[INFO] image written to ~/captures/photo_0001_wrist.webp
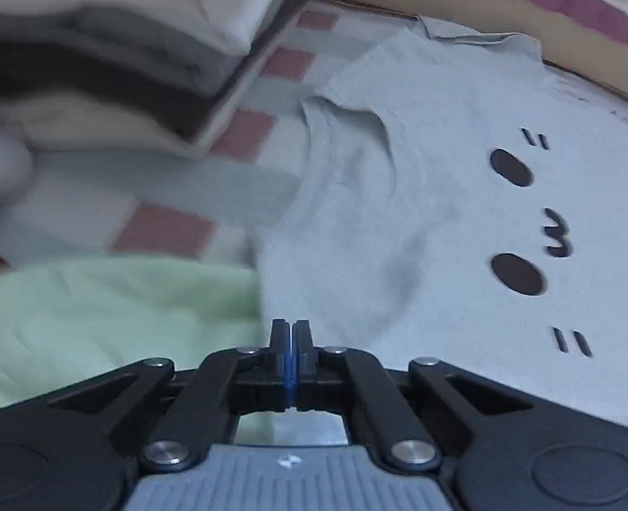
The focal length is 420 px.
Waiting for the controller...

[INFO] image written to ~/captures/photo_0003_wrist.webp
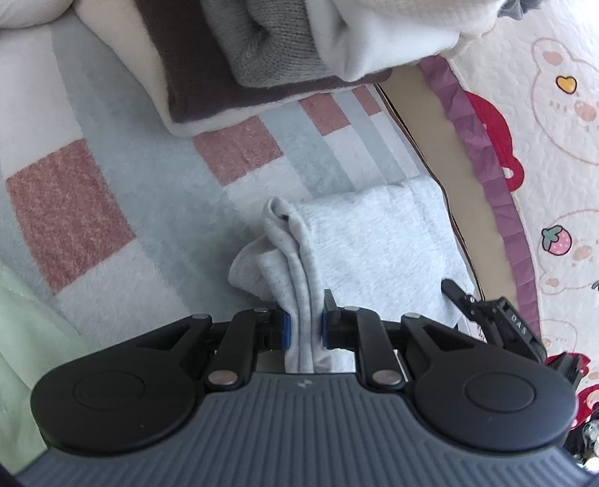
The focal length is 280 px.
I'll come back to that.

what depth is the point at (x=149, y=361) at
About 2.5 inches

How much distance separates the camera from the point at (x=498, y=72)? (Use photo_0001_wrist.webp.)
About 15.5 inches

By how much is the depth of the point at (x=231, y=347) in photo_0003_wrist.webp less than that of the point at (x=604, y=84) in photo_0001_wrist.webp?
16.4 inches

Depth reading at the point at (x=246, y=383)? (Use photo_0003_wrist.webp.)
About 2.5 inches

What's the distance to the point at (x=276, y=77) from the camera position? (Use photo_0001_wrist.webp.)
About 13.6 inches

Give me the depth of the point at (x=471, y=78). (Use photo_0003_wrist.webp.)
About 12.9 inches

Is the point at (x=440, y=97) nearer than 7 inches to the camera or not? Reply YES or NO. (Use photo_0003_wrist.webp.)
NO

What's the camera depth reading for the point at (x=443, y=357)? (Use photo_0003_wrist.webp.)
About 2.6 inches

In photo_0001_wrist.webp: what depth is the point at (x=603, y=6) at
About 15.9 inches

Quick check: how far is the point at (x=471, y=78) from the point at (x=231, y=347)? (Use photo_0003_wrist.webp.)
About 18.8 inches

